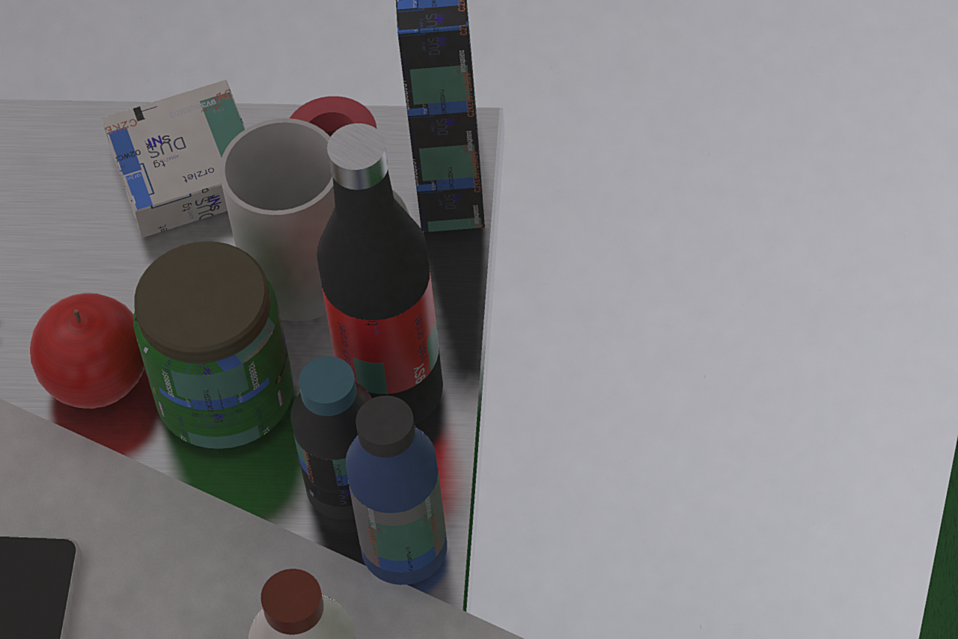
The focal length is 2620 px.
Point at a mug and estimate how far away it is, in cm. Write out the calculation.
Position in the image: (282, 182)
Opposite edges: (272, 119), (285, 319)
Span in the image = √((285 - 272)² + (319 - 119)²) = 200 px
Real span ≈ 12.4 cm
Distance from the camera = focal length · real span / span in the image = 2620 · 12.4 / 200 = 162.4 cm
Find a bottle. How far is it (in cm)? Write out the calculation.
Position in the image: (396, 494)
Opposite edges: (351, 496), (439, 483)
Span in the image = √((439 - 351)² + (496 - 483)²) = 89 px
Real span ≈ 4.7 cm
Distance from the camera = focal length · real span / span in the image = 2620 · 4.7 / 89 = 138.4 cm
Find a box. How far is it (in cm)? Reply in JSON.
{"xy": [174, 155], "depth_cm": 160.5}
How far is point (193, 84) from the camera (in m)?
2.80
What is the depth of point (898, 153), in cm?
269.7
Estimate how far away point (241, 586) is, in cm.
146.7
